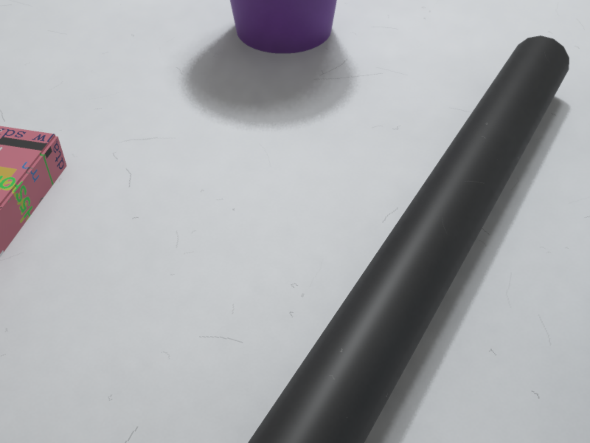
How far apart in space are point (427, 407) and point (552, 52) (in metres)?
0.17

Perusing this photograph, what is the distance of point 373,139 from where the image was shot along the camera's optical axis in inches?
11.26

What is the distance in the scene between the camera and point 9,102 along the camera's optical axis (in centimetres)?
30.6

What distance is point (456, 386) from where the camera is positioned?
0.660 feet

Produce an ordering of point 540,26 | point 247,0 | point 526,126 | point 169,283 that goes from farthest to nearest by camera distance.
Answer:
point 540,26 > point 247,0 > point 526,126 > point 169,283

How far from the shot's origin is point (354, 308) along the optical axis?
19.2 centimetres

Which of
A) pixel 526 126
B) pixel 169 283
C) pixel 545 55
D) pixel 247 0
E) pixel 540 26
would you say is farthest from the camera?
pixel 540 26

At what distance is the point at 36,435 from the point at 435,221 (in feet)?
0.43

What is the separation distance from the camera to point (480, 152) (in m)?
0.24

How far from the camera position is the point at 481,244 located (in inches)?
9.55

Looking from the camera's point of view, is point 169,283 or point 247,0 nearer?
point 169,283

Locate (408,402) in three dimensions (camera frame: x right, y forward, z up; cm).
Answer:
(3.3, 19.7, -5.2)

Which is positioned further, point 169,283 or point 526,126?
point 526,126

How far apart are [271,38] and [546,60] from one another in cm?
12.5

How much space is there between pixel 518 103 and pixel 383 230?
0.07m

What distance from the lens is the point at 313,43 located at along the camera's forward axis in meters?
0.34

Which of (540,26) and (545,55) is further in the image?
(540,26)

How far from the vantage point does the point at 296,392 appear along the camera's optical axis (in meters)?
0.17

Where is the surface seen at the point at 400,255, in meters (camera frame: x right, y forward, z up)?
(0.031, 0.204, -0.010)

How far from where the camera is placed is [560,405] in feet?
0.65

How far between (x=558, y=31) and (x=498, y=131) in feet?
0.44

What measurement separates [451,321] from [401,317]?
35 millimetres

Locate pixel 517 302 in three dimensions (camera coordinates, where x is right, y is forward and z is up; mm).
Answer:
(72, 224, -26)
